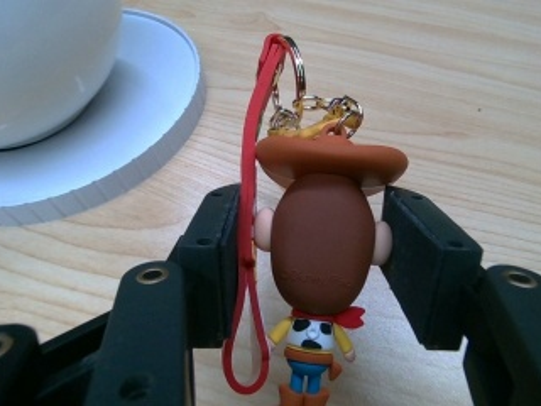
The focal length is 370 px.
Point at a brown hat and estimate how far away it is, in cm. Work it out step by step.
Location: (293, 156)
Edge pixels: (257, 154), (405, 166)
Span in pixels = sqrt((405 - 257)^2 + (166 - 154)^2) = 148 px
Real span: about 3.6 cm
Depth = focal length * real span / span in pixels = 370 * 3.6 / 148 = 9.0 cm
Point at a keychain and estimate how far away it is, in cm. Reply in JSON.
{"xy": [322, 235], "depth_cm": 8.2}
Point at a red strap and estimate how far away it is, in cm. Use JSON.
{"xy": [245, 241], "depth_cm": 9.4}
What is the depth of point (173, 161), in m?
0.191
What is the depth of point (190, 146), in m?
0.197
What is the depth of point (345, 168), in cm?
8.8
